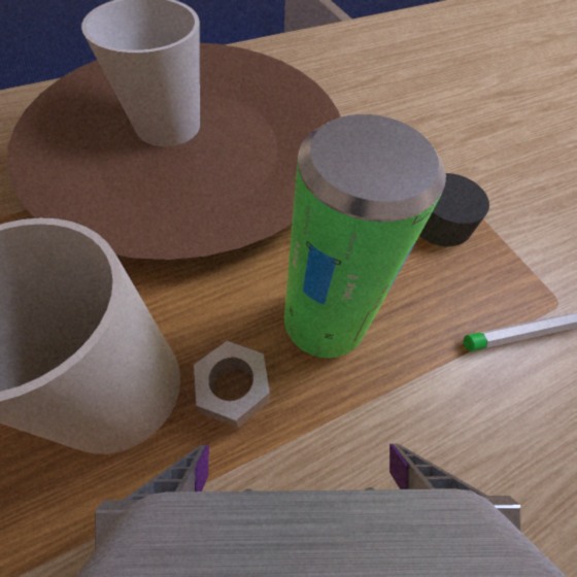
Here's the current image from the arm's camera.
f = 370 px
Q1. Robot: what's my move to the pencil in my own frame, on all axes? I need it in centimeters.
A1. 14.3 centimetres to the right, 4.8 centimetres up and 7.1 centimetres forward

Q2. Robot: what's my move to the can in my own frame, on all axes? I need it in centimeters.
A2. 1.7 centimetres to the right, 9.4 centimetres up and 4.0 centimetres back

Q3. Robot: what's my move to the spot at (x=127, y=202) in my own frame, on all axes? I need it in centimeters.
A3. 12.5 centimetres to the left, 14.2 centimetres up and 12.2 centimetres forward

